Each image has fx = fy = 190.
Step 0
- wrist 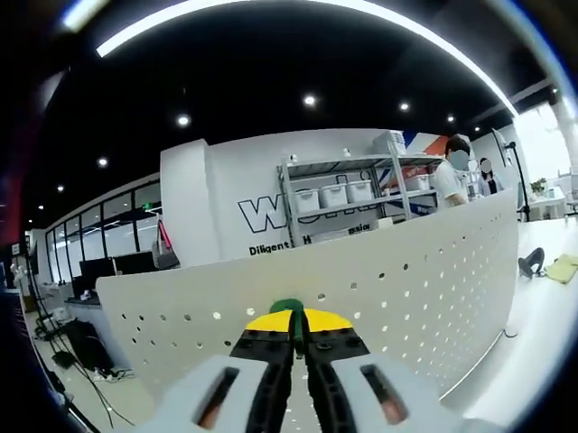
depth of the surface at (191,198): 7.1 ft
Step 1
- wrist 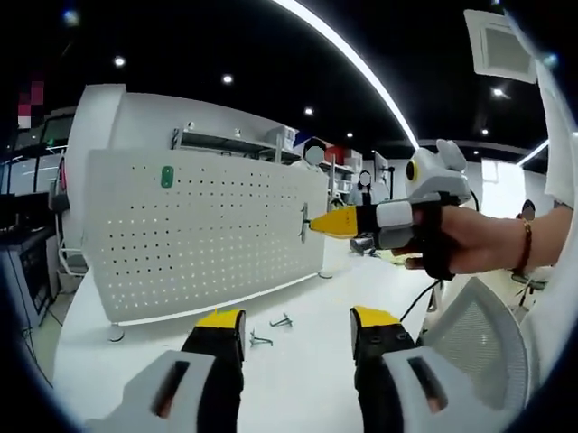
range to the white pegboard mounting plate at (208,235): 1.3 ft
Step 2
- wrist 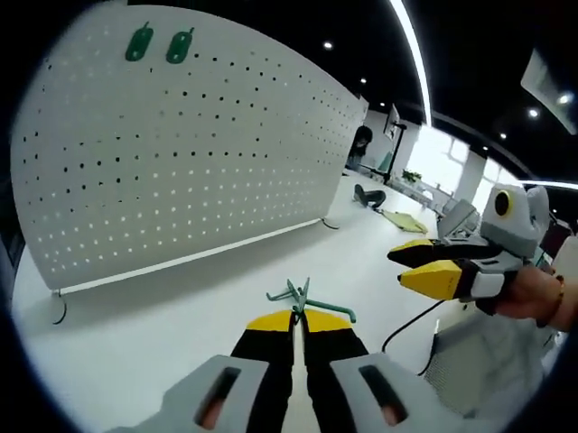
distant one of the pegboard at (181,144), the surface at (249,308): the surface at (249,308)
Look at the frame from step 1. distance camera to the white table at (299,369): 0.8 ft
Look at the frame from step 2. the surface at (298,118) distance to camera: 1.0 ft
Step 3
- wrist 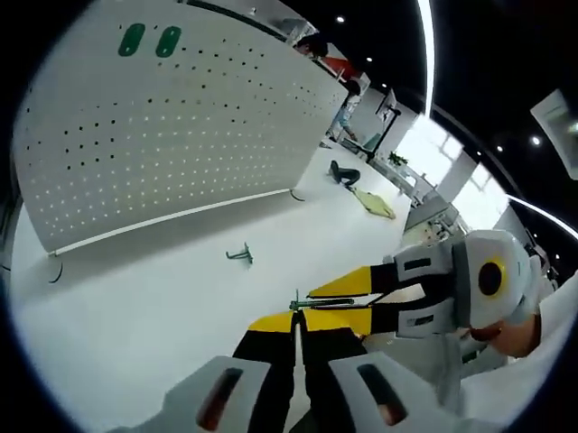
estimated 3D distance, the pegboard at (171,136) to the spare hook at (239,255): 0.8 ft
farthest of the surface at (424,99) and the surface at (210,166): the surface at (424,99)
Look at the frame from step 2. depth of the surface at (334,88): 1.1 ft
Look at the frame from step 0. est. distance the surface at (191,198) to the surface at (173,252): 2.3 ft
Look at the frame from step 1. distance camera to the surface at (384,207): 0.5 ft
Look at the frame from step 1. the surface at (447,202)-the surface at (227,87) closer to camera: the surface at (447,202)
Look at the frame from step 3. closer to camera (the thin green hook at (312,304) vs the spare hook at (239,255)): the thin green hook
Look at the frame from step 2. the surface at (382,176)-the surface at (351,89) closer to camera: the surface at (382,176)
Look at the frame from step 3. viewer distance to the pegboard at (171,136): 0.7 ft
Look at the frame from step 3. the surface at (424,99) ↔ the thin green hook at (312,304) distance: 18.6 ft
